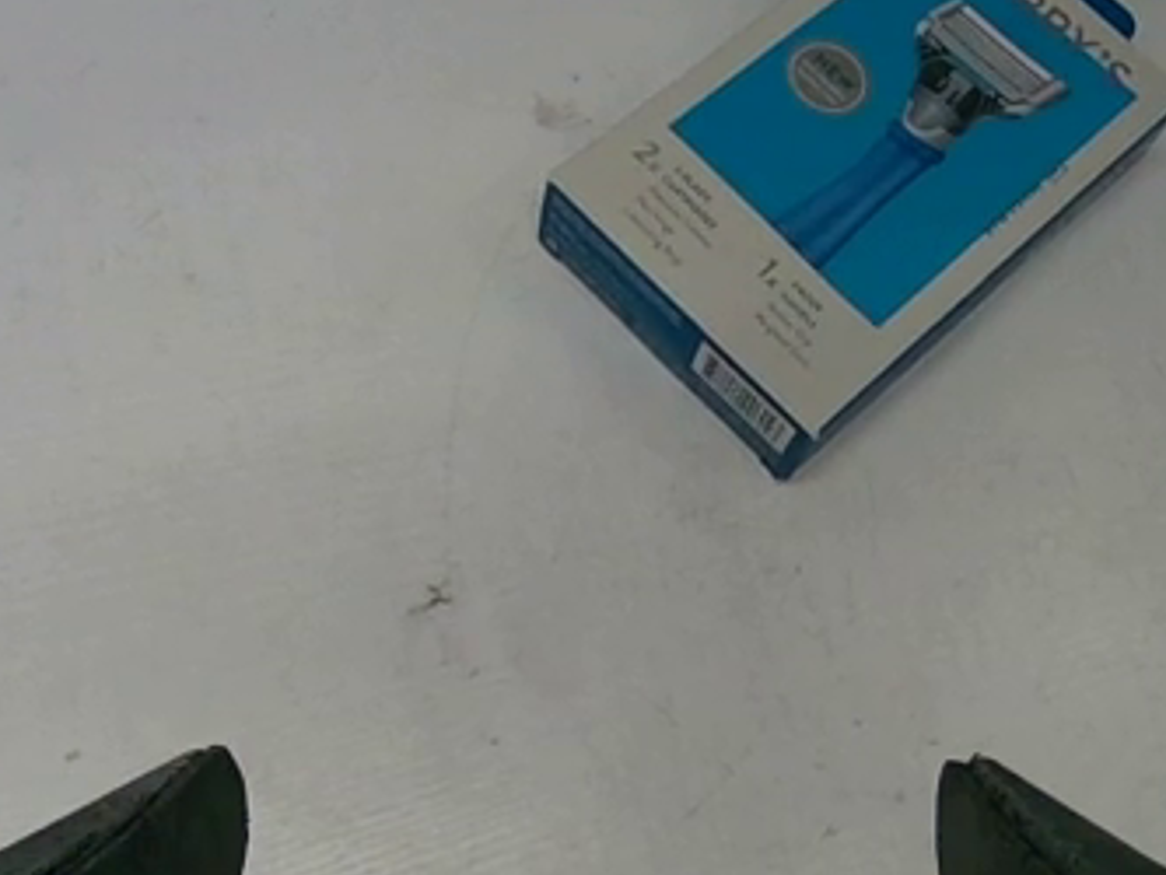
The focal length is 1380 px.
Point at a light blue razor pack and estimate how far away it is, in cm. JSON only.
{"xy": [800, 211], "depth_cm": 41.4}
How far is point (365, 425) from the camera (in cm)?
41.0
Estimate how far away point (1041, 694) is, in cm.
41.8
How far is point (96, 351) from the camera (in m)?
0.403
